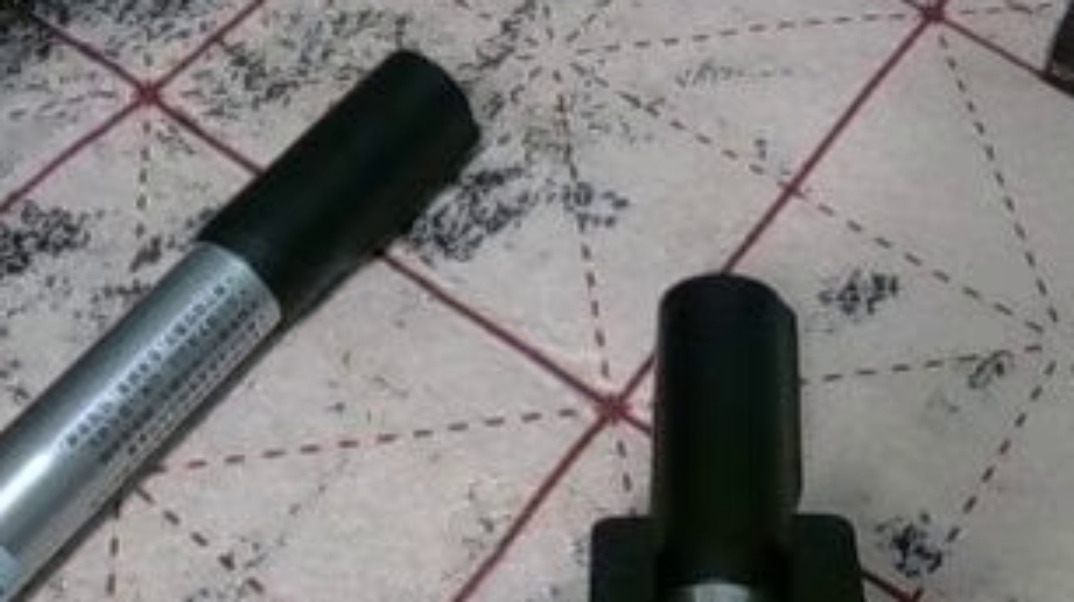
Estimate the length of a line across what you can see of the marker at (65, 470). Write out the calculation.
Real span: about 1.6 cm
Endpoints: (18, 421), (101, 507)
Apparent span = sqrt((101 - 18)^2 + (507 - 421)^2) = 120 px
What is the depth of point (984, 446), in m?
0.199
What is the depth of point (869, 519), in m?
0.191
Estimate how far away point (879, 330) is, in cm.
21.1
